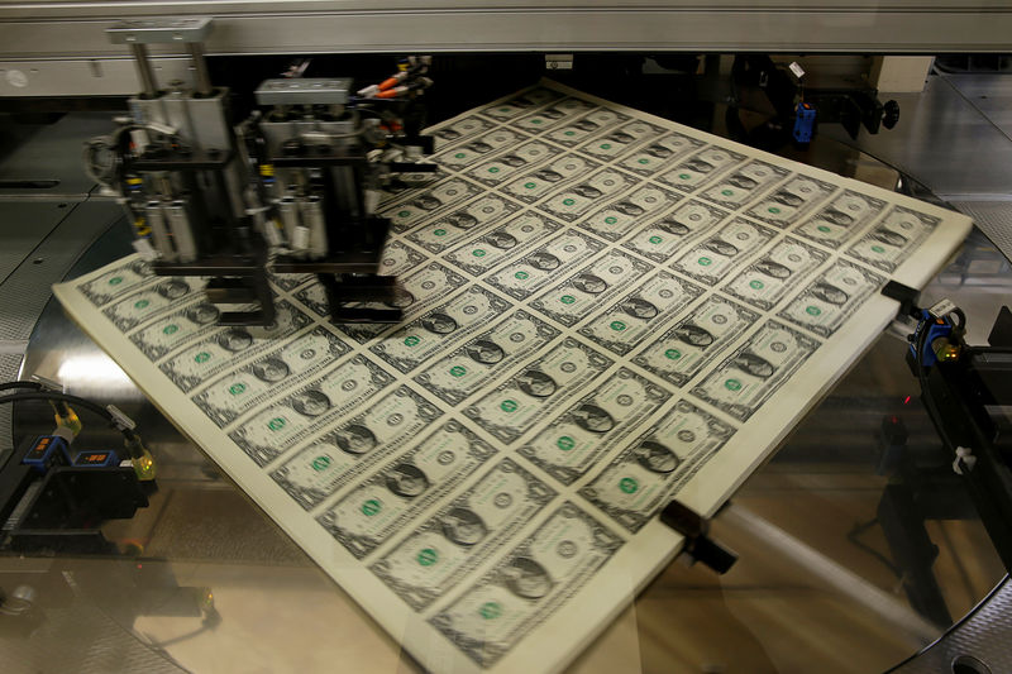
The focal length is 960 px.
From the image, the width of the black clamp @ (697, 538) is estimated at 3.2 cm.
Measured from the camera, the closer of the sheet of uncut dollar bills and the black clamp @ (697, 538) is the black clamp.
